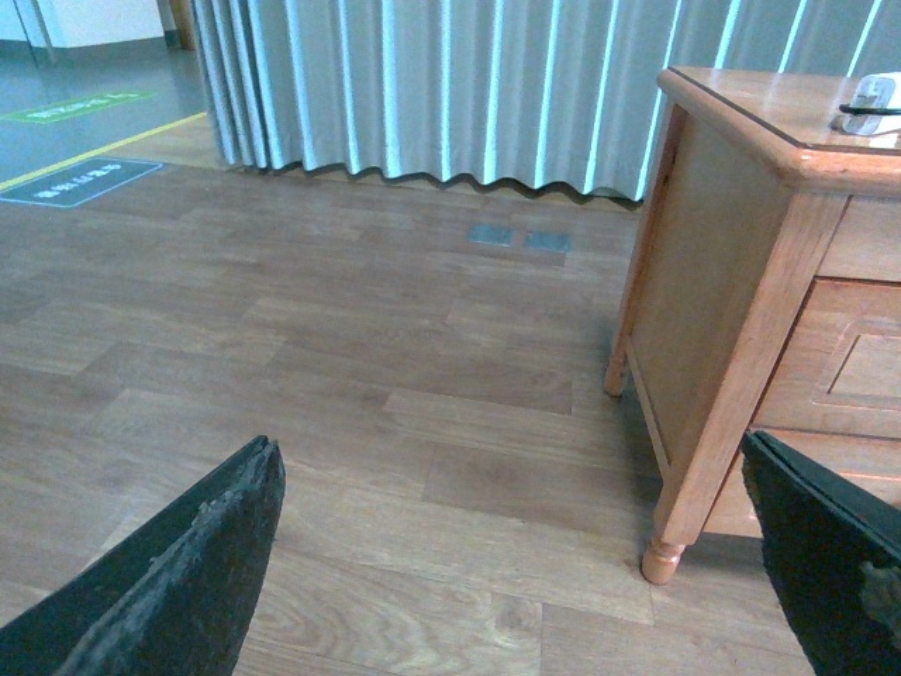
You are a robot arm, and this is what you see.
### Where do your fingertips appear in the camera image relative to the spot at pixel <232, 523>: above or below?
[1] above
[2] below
[1]

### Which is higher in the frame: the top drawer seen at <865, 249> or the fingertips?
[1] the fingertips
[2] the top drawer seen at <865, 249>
[2]

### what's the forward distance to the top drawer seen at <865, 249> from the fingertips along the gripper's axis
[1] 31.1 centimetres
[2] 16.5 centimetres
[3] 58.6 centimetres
[1]

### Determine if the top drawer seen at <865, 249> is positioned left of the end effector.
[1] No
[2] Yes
[1]

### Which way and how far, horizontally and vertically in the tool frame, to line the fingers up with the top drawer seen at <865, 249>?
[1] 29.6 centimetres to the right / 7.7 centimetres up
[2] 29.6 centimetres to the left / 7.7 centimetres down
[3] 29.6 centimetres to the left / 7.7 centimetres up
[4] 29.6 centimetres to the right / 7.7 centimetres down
[4]

